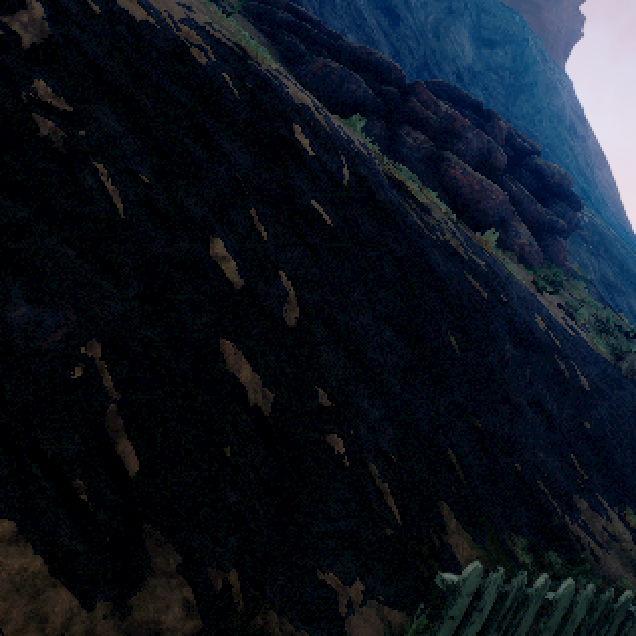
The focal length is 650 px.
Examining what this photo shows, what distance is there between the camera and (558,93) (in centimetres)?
6213

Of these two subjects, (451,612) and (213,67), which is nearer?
(451,612)

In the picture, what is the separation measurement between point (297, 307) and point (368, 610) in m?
2.83

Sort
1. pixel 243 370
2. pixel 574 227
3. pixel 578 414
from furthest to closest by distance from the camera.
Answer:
pixel 574 227, pixel 578 414, pixel 243 370

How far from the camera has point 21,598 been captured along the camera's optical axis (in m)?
2.89

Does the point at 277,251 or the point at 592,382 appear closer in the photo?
the point at 277,251

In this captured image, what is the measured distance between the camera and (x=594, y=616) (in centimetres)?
450

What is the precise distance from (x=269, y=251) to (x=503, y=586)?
374 centimetres

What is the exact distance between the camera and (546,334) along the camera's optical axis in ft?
41.7

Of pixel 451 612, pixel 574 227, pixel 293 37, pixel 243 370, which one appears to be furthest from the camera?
pixel 574 227

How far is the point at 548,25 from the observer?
72.0 m

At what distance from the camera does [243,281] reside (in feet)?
19.0

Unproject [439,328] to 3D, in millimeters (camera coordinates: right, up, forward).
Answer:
(1694, -135, 8767)

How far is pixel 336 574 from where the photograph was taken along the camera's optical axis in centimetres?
443

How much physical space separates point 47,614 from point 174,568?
745 mm

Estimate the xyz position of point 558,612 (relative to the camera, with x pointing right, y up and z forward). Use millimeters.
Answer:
(1683, -2050, 4320)

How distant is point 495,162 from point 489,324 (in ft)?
36.7

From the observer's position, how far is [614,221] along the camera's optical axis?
5962 cm

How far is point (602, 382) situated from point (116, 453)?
39.7 ft

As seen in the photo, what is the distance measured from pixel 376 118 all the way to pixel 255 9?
5.09 meters

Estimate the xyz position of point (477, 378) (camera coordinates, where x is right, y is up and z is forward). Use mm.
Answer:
(2302, -859, 9034)

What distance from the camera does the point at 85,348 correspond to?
157 inches
